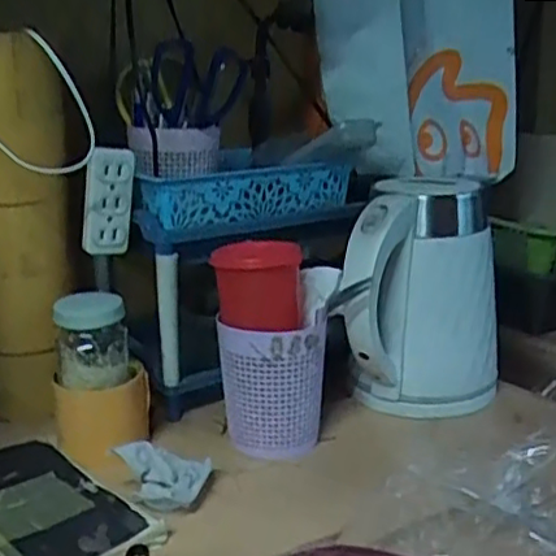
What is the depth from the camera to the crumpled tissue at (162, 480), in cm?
60.0
